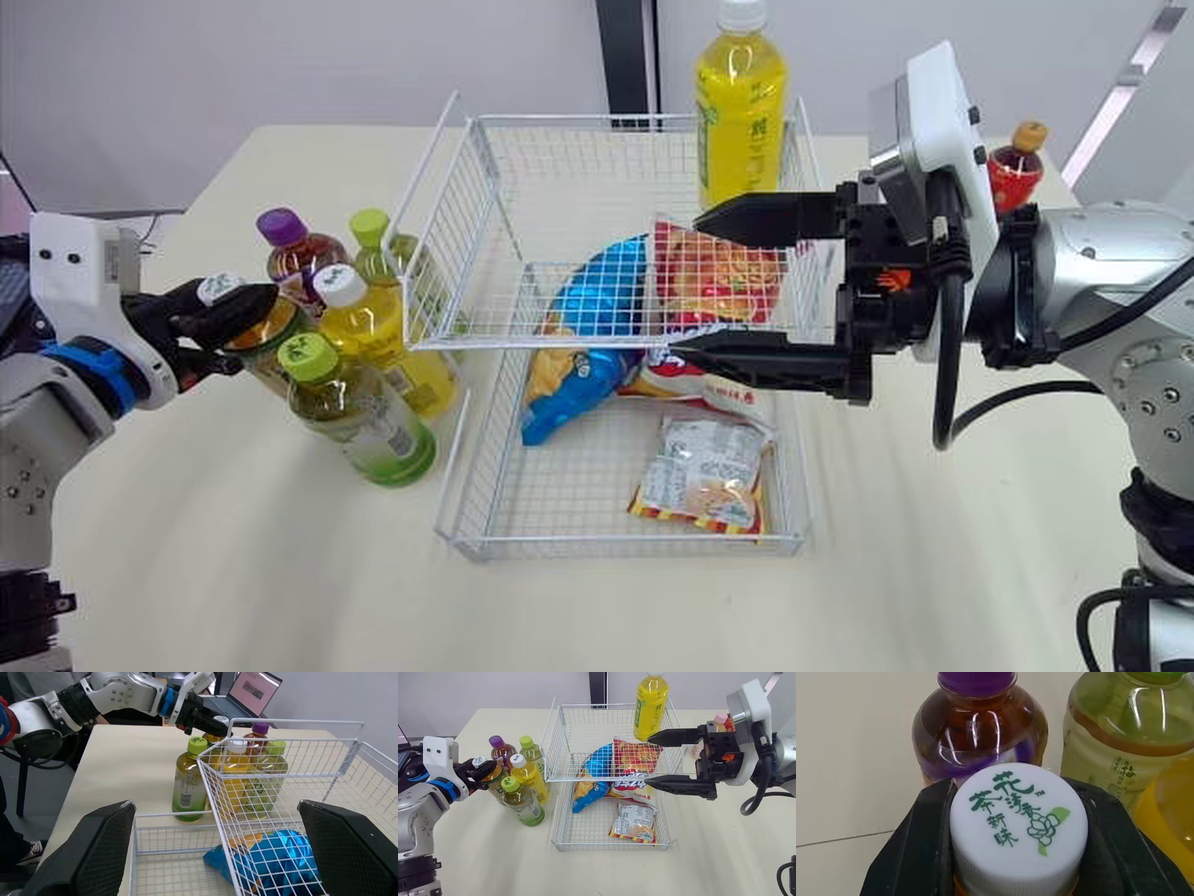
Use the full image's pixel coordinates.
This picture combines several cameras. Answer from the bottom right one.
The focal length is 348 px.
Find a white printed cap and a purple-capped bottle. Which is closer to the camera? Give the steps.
White printed cap: at (1018, 829), depth ≈ 7.3 cm
Purple-capped bottle: at (977, 712), depth ≈ 13.6 cm
Comparison: 7.3 < 13.6
Closer to the camera: white printed cap
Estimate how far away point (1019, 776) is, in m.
0.084
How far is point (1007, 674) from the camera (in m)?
0.127
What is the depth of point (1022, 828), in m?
0.073
